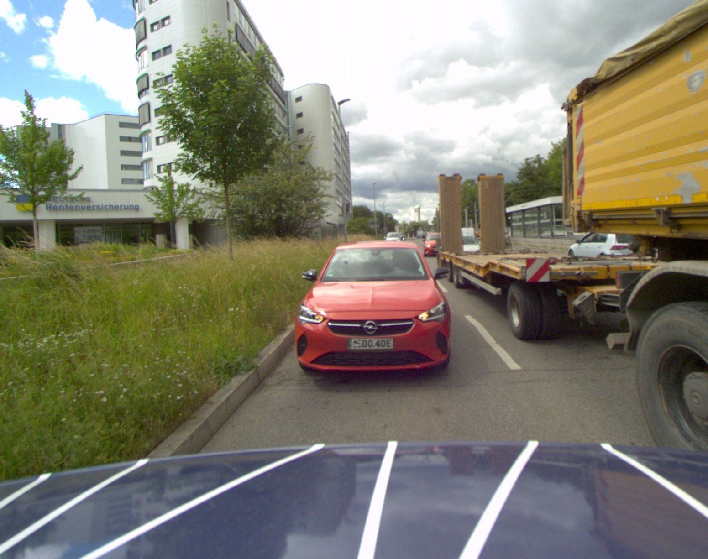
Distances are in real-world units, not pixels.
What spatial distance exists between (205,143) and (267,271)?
4196mm

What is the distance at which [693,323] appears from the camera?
8.77ft

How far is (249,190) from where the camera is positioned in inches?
735

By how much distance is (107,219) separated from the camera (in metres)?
39.4

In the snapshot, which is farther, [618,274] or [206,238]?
[206,238]

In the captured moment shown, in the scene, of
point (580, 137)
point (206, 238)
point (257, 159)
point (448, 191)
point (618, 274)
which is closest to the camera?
point (580, 137)

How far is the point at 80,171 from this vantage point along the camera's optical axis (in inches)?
702

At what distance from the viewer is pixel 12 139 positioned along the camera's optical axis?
1619cm

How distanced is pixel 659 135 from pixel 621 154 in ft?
1.25

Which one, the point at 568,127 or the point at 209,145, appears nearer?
the point at 568,127

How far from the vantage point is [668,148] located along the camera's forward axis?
208 centimetres

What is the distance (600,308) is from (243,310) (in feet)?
17.1

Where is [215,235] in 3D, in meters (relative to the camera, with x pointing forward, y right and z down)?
(46.50, -14.68, -4.96)

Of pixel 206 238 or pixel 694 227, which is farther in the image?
pixel 206 238

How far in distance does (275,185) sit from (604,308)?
17.3 m

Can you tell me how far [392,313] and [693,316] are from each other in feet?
8.30

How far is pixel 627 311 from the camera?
9.24ft

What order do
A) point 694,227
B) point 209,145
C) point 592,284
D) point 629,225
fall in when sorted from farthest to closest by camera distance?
1. point 209,145
2. point 592,284
3. point 629,225
4. point 694,227

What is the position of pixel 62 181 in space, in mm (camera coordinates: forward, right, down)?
(16797, -11027, -3831)

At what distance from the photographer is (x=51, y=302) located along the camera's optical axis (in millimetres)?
5950

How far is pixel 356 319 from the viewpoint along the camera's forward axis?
4279 millimetres

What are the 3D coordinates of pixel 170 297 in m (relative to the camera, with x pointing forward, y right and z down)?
(6.81, -2.78, 0.25)

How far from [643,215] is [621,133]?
593 mm
